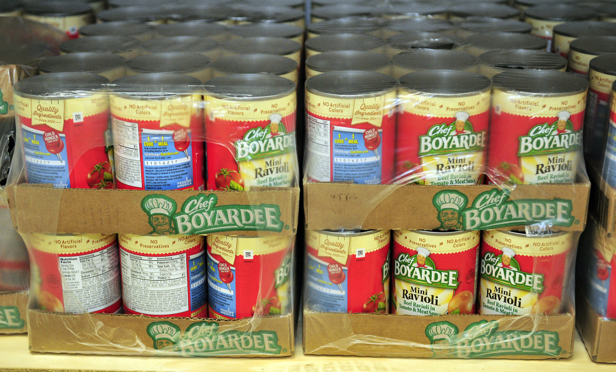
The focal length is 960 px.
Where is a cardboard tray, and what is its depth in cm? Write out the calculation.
Position in the image: (439, 335)
Endpoints: (304, 333), (573, 337)
Span in pixels = sqrt((573 - 304)^2 + (337 - 333)^2) = 269 px
Real span ≈ 22.7 cm
Depth = focal length * real span / span in pixels = 960 * 22.7 / 269 = 81.0 cm
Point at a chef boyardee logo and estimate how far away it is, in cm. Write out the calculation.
Position in the image: (208, 216)
Endpoints: (143, 211), (283, 223)
Span in pixels = sqrt((283 - 143)^2 + (223 - 211)^2) = 141 px
Real span ≈ 11.2 cm
Depth = focal length * real span / span in pixels = 960 * 11.2 / 141 = 76.3 cm
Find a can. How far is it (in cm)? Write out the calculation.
Position in the image: (158, 132)
Endpoints: (151, 73), (164, 189)
Span in pixels = sqrt((164 - 151)^2 + (189 - 73)^2) = 117 px
Real span ≈ 9.2 cm
Depth = focal length * real span / span in pixels = 960 * 9.2 / 117 = 75.5 cm
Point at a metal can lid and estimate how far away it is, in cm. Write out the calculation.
Position in the image: (540, 82)
Endpoints: (492, 79), (587, 83)
Span in pixels = sqrt((587 - 492)^2 + (83 - 79)^2) = 95 px
Real span ≈ 7.7 cm
Depth = focal length * real span / span in pixels = 960 * 7.7 / 95 = 77.8 cm
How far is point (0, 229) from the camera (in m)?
0.836
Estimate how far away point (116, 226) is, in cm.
77.8
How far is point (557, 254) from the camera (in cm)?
79.8
